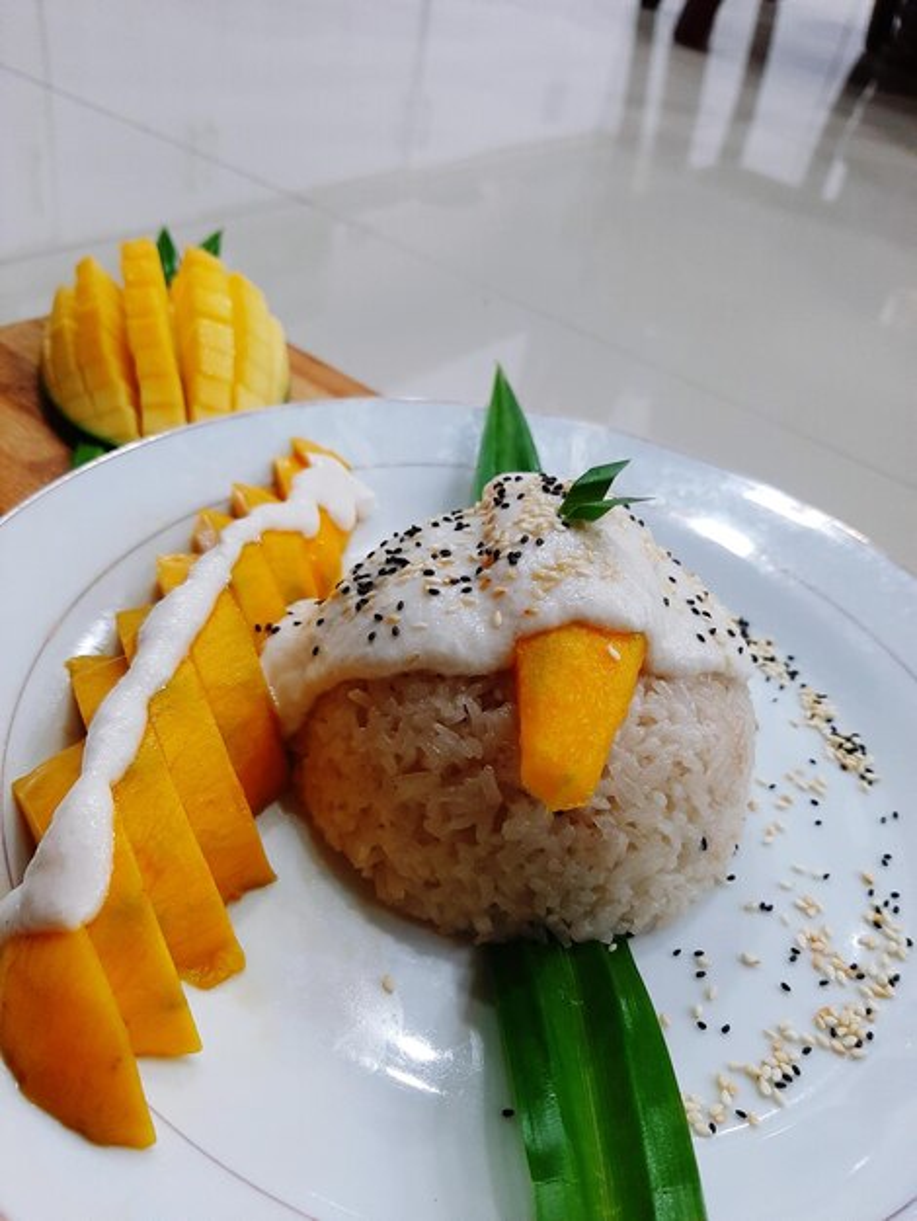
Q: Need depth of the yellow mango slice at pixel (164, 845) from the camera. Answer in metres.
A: Depth: 0.359 m.
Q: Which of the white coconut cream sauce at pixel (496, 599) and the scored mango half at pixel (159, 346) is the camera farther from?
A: That would be the scored mango half.
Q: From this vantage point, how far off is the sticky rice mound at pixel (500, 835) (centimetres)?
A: Close to 39.6 cm.
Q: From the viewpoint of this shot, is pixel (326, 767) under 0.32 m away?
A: no
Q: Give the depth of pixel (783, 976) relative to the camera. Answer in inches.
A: Its depth is about 15.8 in.
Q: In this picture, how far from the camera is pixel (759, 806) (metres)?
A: Roughly 0.444 m.
